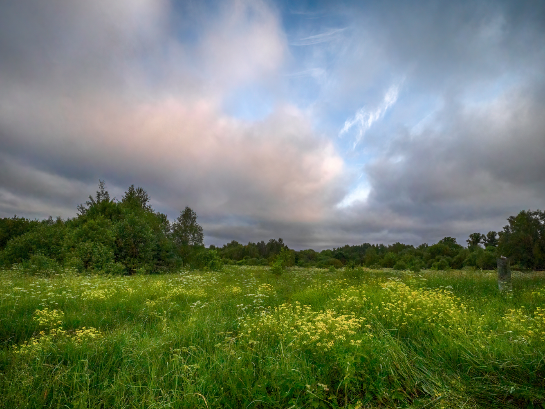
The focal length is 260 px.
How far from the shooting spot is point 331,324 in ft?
14.4

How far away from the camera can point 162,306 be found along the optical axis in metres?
7.44

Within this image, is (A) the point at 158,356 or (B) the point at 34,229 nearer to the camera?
(A) the point at 158,356

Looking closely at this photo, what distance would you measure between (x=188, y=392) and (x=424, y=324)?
4381mm

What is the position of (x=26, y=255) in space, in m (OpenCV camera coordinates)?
(-19.15, 4.05, 21.03)

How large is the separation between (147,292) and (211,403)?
23.1 feet

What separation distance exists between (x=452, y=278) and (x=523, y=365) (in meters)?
9.46

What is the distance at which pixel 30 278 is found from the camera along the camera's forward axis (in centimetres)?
1067

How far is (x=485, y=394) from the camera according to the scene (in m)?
3.07

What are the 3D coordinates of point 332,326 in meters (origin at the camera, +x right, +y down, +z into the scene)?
(1.01, 2.04, 4.31)

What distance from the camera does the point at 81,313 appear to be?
6514 mm

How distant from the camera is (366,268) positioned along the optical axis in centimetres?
3274

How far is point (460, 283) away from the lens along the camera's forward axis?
1023cm

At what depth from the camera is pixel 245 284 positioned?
12.1 meters

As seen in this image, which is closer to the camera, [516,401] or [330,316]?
[516,401]

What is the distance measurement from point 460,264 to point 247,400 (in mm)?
52821

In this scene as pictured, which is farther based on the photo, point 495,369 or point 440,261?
point 440,261

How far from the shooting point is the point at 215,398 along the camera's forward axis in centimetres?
322

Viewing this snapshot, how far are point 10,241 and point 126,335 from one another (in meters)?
24.6

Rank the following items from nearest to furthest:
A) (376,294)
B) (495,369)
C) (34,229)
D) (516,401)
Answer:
(516,401), (495,369), (376,294), (34,229)

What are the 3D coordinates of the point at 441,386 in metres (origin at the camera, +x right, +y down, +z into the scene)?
(2.21, 2.37, 3.30)

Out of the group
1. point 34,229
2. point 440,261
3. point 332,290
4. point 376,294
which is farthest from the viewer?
point 440,261

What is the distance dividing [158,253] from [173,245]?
2802 mm
